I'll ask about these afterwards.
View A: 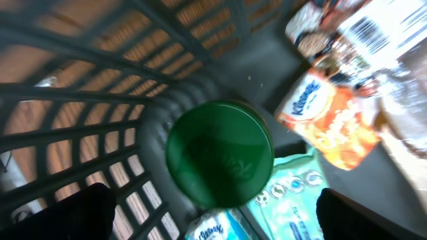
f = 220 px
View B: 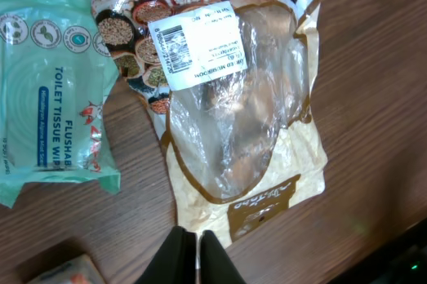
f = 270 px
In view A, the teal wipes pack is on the right.
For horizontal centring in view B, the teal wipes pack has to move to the right.
